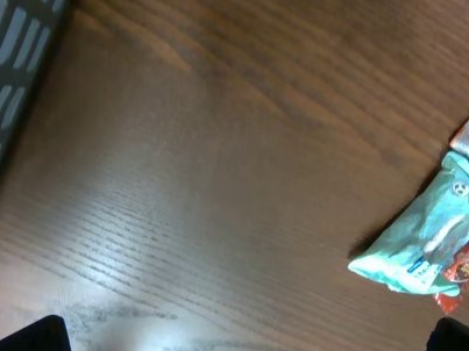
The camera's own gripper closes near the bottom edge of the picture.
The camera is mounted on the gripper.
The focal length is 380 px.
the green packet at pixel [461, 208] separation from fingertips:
25 cm
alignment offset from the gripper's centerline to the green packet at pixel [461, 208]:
right by 16 cm, down by 5 cm
